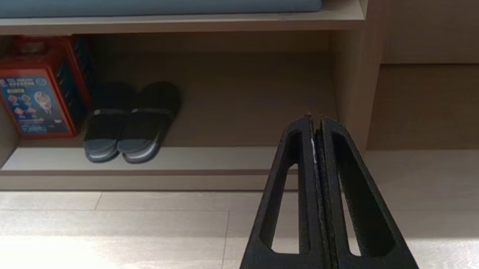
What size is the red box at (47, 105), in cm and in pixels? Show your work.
Physical size ≈ 20.5 cm
Opposite edges: (21, 54), (63, 136)
Apparent size = √((63 − 21)² + (136 − 54)²) = 92 px
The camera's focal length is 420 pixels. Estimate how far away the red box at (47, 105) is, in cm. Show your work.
Distance = focal length × physical size ÷ apparent size = 420 × 20.5 ÷ 92 = 93.6 cm
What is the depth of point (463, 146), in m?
1.06
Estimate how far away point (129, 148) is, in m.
0.94
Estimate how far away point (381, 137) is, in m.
1.09
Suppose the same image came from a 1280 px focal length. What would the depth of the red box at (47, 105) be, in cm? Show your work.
Distance = focal length × physical size ÷ apparent size = 1280 × 20.5 ÷ 92 = 285.2 cm
